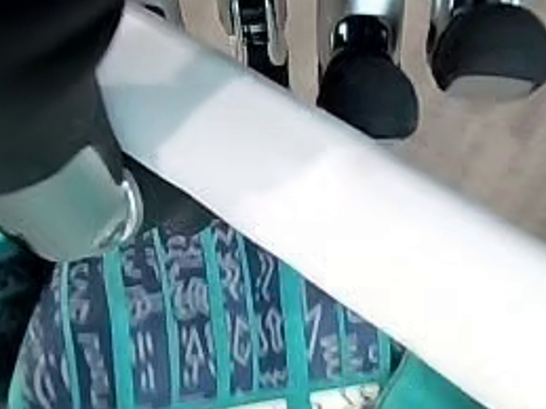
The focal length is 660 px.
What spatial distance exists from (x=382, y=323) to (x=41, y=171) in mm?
46

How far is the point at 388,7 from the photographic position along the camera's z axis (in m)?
0.136

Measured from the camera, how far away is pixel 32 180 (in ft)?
0.270

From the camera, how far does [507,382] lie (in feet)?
0.254

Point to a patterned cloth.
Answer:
(140,374)

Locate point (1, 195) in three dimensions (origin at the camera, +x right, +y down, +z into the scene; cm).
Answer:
(-3.3, -0.1, 8.1)

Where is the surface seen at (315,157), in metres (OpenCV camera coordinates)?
(0.006, -0.006, 0.088)

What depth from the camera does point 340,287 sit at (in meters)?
0.088

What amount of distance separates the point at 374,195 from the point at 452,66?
0.043 metres

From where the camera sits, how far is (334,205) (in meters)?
0.086

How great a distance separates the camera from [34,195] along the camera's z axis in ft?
0.276

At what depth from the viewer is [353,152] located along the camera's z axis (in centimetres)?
8.7

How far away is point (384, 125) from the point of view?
0.119 metres
